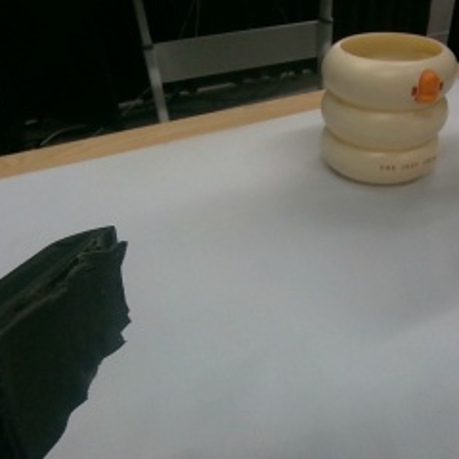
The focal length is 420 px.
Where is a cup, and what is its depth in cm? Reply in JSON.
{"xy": [389, 69], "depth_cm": 28.7}
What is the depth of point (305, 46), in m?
1.82
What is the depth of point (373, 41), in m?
0.35
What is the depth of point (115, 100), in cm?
155.9
